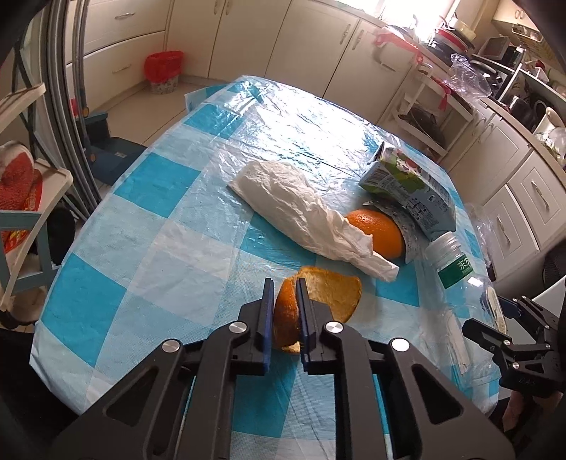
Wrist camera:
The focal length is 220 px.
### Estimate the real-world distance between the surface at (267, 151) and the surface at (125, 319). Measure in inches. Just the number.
7.5

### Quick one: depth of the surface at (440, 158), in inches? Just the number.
36.5

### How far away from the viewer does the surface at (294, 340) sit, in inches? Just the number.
3.9

